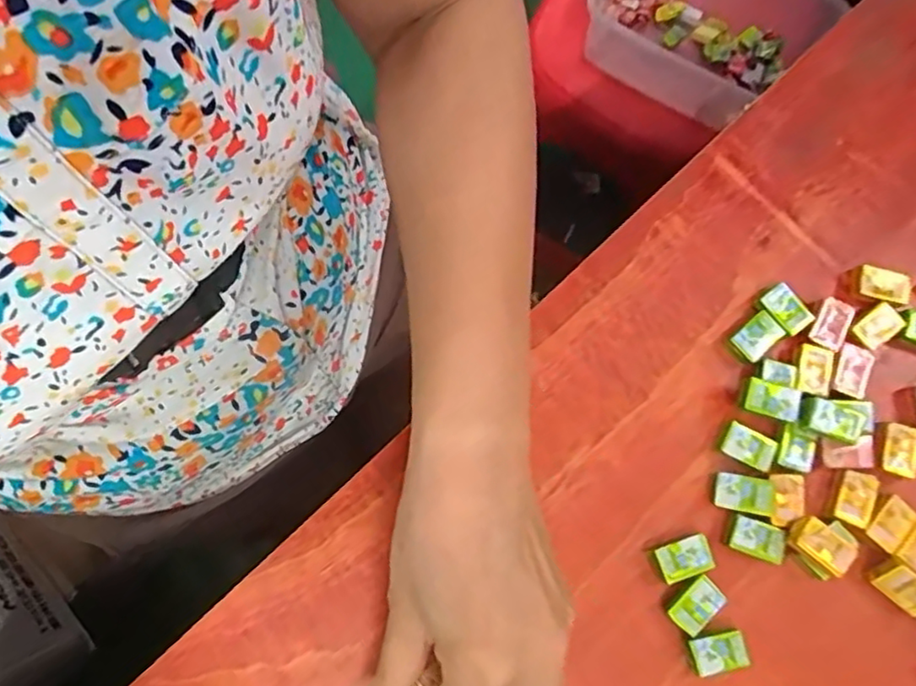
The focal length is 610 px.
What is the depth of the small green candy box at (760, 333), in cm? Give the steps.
Endpoints: (737, 355), (775, 319)
Actual span ~ 2.6 cm
Apparent span = sqrt((775 - 737)**2 + (355 - 319)**2) = 52 px
Distance from the camera = focal length * actual span / apparent span = 610 * 2.6 / 52 = 30.5 cm
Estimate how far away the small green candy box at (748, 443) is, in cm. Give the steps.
Endpoints: (722, 434), (775, 460)
Actual span ~ 2.8 cm
Apparent span = sqrt((775 - 722)**2 + (460 - 434)**2) = 59 px
Distance from the camera = focal length * actual span / apparent span = 610 * 2.8 / 59 = 28.9 cm
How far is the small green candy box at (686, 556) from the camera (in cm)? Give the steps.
Endpoints: (655, 567), (710, 548)
Actual span ~ 2.7 cm
Apparent span = sqrt((710 - 655)**2 + (567 - 548)**2) = 58 px
Distance from the camera = focal length * actual span / apparent span = 610 * 2.7 / 58 = 28.4 cm
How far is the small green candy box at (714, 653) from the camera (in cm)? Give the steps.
Endpoints: (690, 660), (746, 646)
Actual span ~ 2.7 cm
Apparent span = sqrt((746 - 690)**2 + (660 - 646)**2) = 58 px
Distance from the camera = focal length * actual span / apparent span = 610 * 2.7 / 58 = 28.4 cm
